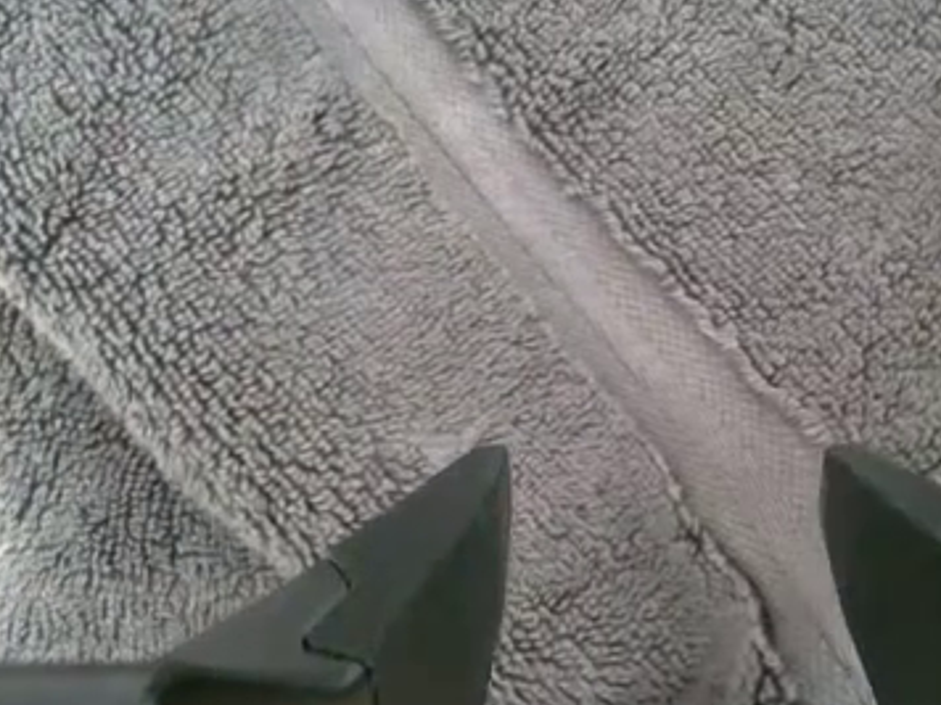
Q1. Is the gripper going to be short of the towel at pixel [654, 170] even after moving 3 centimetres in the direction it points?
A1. Yes.

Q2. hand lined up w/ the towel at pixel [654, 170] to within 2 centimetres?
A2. No.

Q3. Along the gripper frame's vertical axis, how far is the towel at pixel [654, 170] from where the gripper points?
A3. 3.0 centimetres up.

